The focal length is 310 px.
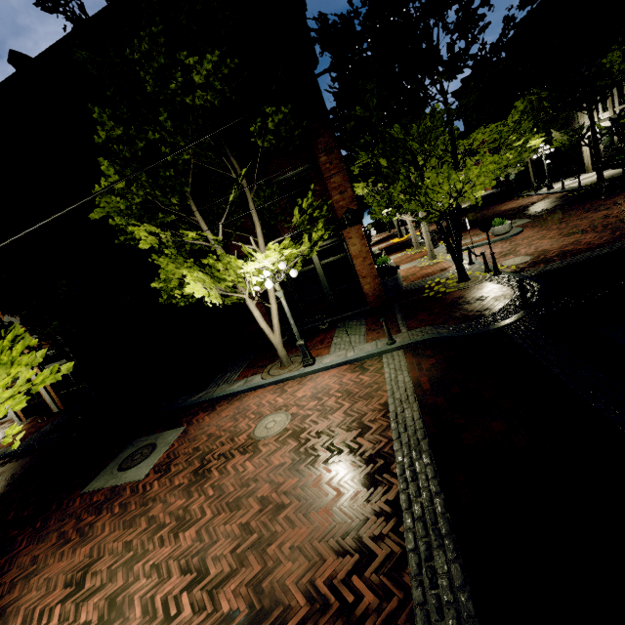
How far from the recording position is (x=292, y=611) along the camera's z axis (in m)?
3.73

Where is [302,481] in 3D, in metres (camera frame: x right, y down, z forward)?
(-0.19, 3.06, 5.64)

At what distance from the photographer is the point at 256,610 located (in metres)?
3.89

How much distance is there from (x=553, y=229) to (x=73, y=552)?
20316mm

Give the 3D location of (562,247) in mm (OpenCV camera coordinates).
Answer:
(9687, -2521, 12133)

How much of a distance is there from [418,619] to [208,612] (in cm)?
271

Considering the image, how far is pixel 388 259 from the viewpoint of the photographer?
56.7 feet

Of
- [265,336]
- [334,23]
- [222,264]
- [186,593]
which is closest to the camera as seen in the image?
[186,593]

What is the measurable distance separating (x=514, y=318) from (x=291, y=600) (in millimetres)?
7821

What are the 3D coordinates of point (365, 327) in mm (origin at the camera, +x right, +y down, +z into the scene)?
(1959, 557, 11500)

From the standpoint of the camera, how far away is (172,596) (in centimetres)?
450

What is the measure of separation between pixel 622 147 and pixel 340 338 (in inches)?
1077

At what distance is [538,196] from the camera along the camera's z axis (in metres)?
25.7

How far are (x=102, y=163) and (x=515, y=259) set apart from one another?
1449cm

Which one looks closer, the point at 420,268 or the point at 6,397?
the point at 6,397

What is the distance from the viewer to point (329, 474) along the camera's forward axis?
18.3ft

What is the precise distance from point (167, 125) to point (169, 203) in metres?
1.93

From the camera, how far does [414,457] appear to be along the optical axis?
5199 millimetres

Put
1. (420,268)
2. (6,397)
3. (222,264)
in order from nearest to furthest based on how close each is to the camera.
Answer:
1. (6,397)
2. (222,264)
3. (420,268)

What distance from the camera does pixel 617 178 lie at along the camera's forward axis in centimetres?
1983

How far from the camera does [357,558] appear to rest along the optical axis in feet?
13.2

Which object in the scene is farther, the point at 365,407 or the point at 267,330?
the point at 267,330
